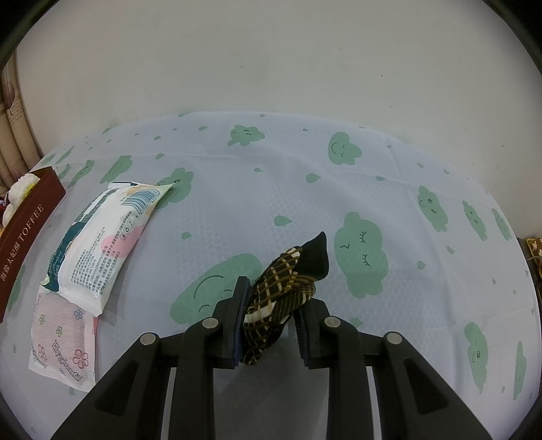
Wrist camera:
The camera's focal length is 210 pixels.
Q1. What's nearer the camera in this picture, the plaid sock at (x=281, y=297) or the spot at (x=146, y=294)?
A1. The plaid sock at (x=281, y=297), by the look of it.

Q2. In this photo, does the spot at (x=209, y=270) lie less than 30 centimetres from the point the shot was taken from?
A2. yes

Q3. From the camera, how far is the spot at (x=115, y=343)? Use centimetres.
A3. Around 9.4 centimetres.

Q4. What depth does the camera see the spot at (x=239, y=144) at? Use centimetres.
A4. I'd say 23.7 centimetres.

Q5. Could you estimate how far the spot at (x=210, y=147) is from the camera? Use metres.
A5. Estimated at 0.234 metres.

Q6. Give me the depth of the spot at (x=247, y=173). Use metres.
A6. 0.201 metres.

